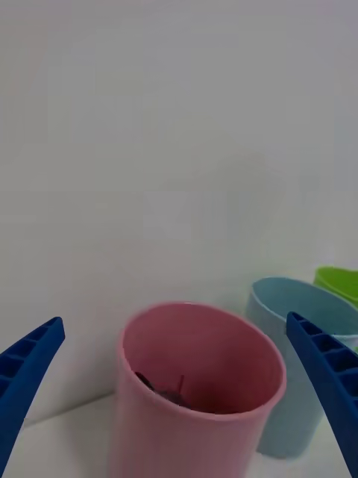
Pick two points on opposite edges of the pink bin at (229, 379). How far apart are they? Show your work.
Actual size ≈ 14.1 cm
Opposite edges: (118, 388), (279, 399)
Size in pixels = √((279 − 118)² + (399 − 388)²) = 161 px
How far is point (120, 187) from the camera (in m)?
0.36
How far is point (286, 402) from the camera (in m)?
0.39
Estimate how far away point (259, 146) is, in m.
0.46
